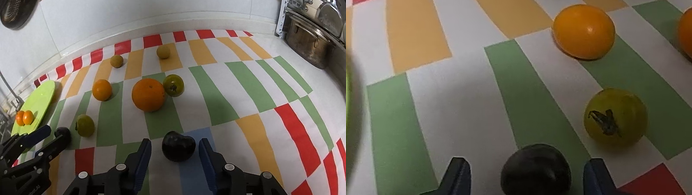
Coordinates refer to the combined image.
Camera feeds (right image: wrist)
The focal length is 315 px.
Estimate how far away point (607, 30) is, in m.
0.17
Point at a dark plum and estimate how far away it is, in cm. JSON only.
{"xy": [537, 181], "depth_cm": 11.6}
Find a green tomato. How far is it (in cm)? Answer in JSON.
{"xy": [616, 117], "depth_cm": 13.2}
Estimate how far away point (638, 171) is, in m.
0.14
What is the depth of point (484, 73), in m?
0.18
